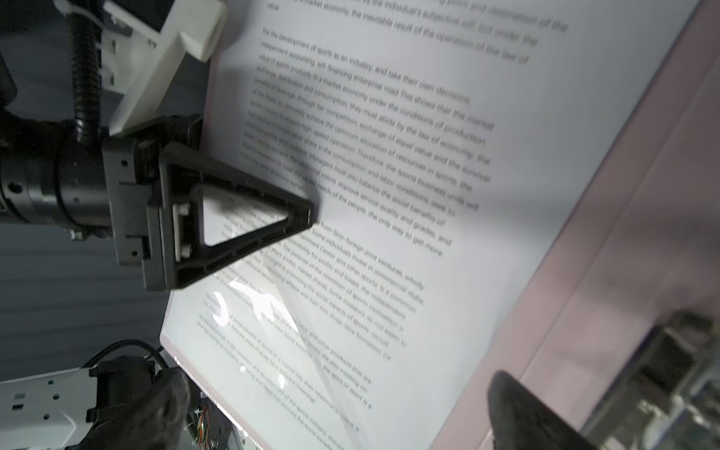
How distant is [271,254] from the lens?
19.7 centimetres

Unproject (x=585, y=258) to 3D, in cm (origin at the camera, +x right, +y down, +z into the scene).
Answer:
(9.3, 1.3, 13.3)

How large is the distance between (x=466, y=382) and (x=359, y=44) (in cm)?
16.9

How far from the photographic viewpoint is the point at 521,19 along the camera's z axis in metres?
0.122

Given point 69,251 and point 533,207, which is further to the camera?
point 69,251

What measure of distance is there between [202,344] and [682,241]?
0.923ft

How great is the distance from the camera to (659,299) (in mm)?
119

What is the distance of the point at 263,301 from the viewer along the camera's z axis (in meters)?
0.205

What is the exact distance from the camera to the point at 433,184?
5.81 inches

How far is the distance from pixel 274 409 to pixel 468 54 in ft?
0.768

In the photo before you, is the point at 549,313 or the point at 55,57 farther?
the point at 55,57

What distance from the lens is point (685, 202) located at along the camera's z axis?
11.6cm

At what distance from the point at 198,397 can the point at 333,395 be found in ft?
1.132

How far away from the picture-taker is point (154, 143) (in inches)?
6.24

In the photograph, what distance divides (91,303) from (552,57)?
2.680 feet

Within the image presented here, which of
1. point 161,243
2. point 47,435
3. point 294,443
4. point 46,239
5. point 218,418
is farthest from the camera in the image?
point 46,239

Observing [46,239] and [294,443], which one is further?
[46,239]

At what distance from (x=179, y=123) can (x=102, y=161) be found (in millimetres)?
51

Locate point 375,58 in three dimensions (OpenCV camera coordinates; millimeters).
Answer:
(7, -76, 146)

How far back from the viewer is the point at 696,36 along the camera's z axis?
10.9cm

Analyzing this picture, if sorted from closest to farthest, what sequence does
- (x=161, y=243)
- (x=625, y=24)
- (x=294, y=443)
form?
(x=625, y=24) < (x=161, y=243) < (x=294, y=443)

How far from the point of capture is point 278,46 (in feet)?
0.550

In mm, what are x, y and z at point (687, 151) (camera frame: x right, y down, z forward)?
(116, -25, 116)
